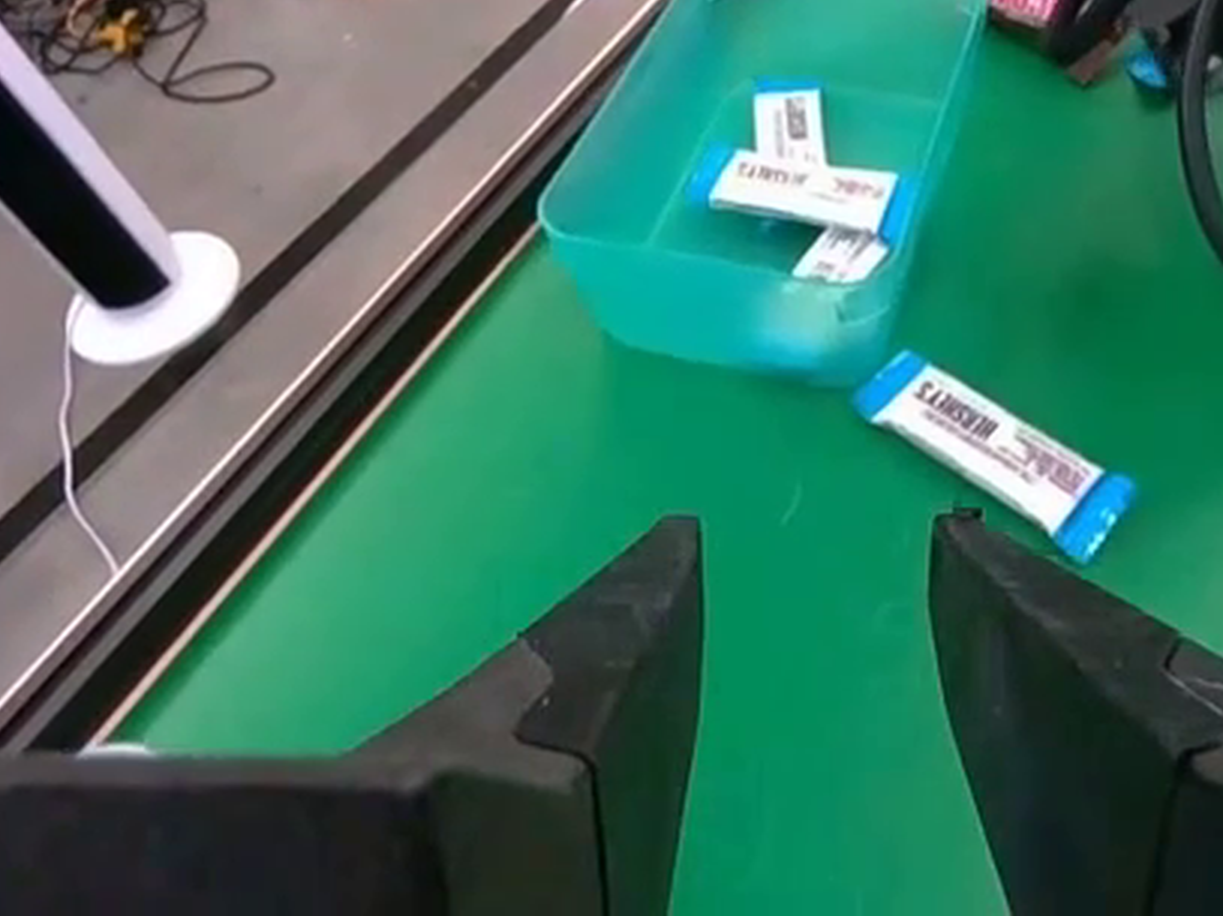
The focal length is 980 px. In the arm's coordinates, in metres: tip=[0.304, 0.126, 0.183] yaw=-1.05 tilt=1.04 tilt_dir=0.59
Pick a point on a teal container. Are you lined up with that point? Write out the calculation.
Teal container: pixel (857, 25)
Spot straight below the gripper: (855, 912)
Offset right in the picture ≈ 0.030 m
Offset up in the picture ≈ 0.339 m
Picture right, in the arm's axes = (cos(yaw), sin(yaw)) = (cos(-1.05), sin(-1.05)) = (0.498, -0.867)
Picture up, in the arm's axes = (-sin(yaw), cos(yaw)) = (0.867, 0.498)
Move = offset right × picture right + offset up × picture up = 0.030 × (0.498, -0.867) + 0.339 × (0.867, 0.498) = (0.309, 0.143) m
Goal = tip + move = (0.304, 0.126) + (0.309, 0.143) = (0.613, 0.269) m
Length of the move = √(0.309² + 0.143²) = 0.340 m
Lined up (within 0.02 m)? 0.340 ≥ 0.02, so no
